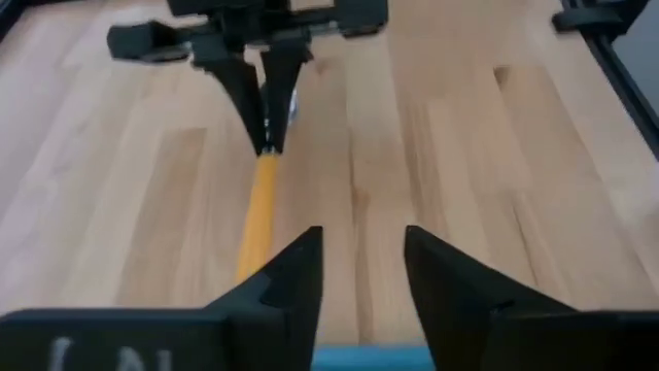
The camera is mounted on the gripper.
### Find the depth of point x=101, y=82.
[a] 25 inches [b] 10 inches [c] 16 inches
[c]

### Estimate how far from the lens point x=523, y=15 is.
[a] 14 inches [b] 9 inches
[a]

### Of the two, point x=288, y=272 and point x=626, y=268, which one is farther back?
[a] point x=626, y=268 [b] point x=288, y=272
[a]

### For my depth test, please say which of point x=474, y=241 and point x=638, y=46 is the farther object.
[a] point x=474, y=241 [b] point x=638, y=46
[b]

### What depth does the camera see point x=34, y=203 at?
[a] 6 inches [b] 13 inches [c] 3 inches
[b]

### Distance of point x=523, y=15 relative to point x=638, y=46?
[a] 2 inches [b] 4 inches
[b]

